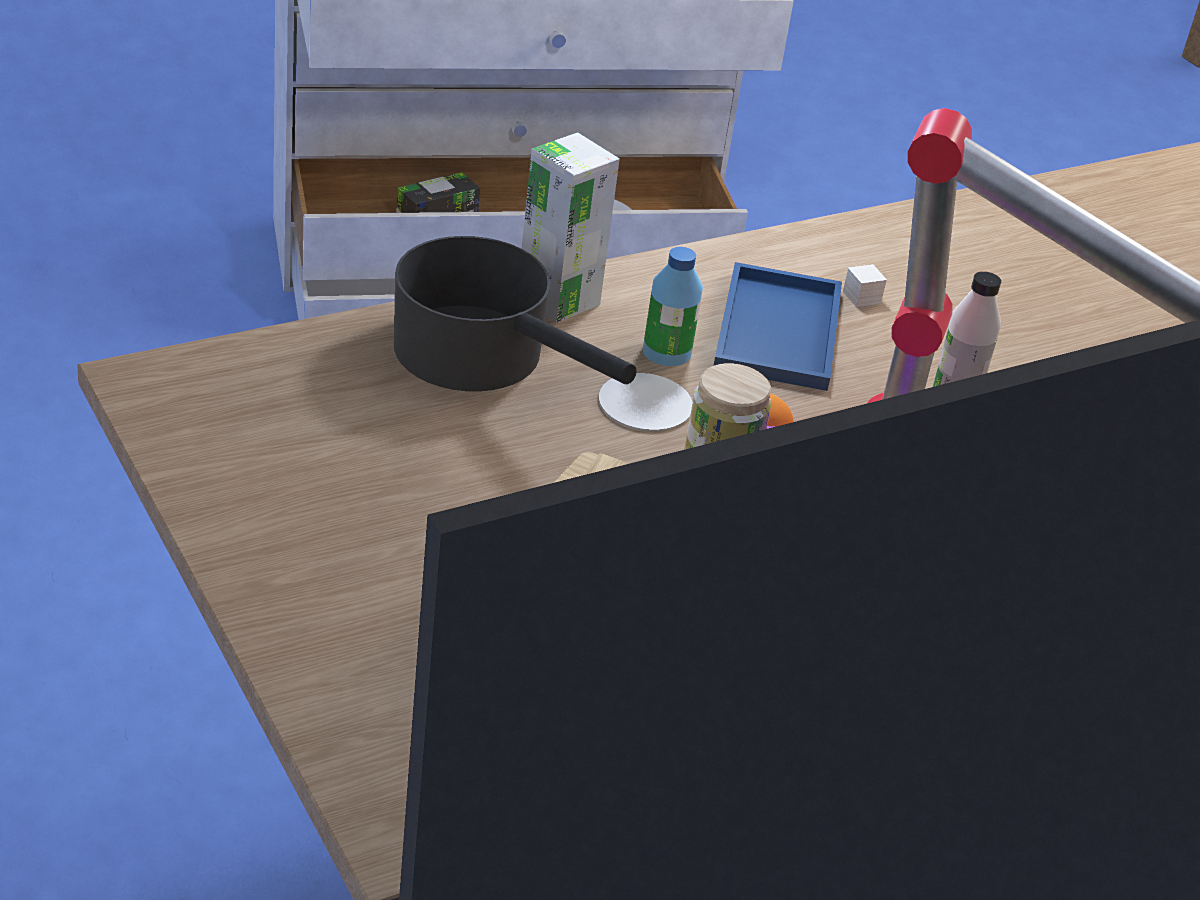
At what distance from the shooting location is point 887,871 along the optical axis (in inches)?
68.44

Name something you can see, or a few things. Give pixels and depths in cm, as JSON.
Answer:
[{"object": "coaster", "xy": [646, 403], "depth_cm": 211.4}, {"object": "box", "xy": [570, 220], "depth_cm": 214.3}]

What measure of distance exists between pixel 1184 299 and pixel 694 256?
53.3cm

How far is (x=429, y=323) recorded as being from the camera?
6.752ft

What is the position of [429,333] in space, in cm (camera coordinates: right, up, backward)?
(-18.3, 12.5, -206.6)

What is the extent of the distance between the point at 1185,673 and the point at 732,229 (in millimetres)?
1883

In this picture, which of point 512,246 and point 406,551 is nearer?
point 406,551

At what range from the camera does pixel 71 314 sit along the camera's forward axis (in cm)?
353.2

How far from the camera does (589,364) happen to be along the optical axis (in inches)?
78.25

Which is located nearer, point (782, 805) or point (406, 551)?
point (782, 805)

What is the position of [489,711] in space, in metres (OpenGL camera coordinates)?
(-0.076, -0.179, -1.322)

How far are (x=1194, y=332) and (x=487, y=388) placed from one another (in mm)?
853

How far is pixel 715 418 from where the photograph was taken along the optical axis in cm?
190.6

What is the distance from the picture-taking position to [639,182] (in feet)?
12.360

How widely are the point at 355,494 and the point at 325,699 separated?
11.40 inches

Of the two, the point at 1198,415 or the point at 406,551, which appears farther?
the point at 406,551

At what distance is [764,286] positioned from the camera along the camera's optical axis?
233.3 centimetres

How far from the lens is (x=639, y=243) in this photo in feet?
11.561
